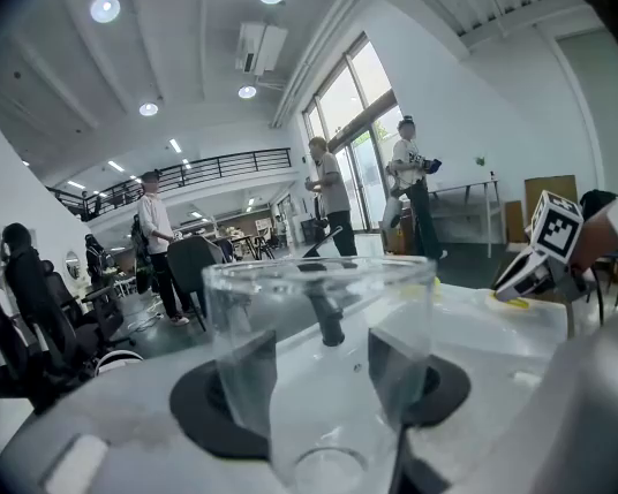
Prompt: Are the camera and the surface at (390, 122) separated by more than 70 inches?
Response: Yes

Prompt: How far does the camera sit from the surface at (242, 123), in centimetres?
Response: About 512.2 centimetres

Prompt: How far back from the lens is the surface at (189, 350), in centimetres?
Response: About 108.1 centimetres

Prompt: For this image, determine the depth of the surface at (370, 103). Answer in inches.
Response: About 107.7 inches

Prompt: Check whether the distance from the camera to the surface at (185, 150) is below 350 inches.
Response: Yes

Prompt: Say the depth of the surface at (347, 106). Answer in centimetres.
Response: About 326.6 centimetres

